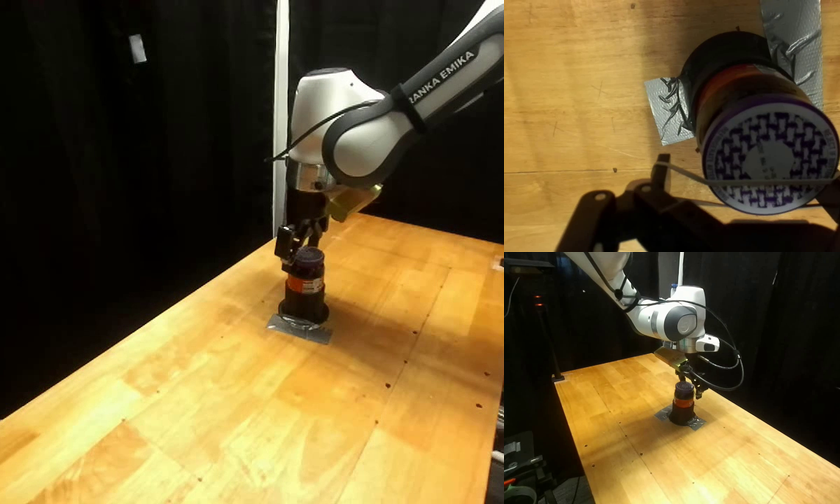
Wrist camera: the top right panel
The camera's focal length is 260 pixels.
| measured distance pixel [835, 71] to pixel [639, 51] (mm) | 181 |
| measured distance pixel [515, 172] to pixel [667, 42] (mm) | 230 |
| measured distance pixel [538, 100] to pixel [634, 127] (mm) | 99 |
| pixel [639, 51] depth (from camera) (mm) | 239 |
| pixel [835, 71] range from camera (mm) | 226 |
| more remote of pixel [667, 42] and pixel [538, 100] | pixel [538, 100] |
